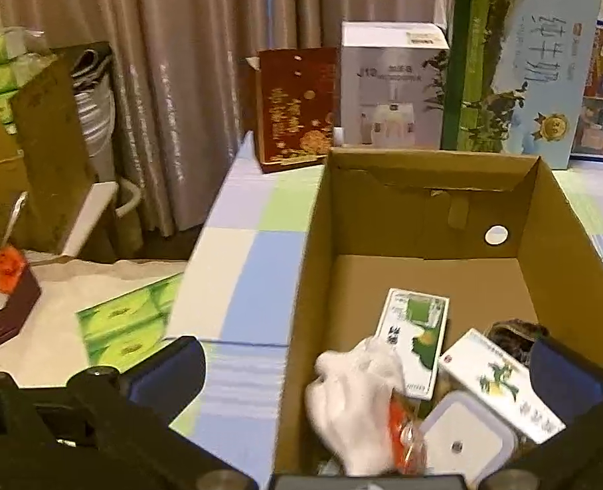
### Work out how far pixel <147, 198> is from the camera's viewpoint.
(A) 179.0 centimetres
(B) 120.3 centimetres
(A)

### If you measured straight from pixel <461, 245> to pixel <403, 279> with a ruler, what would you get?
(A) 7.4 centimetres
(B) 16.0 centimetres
(A)

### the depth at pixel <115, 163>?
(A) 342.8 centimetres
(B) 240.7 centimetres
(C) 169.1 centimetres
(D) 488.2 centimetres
(C)

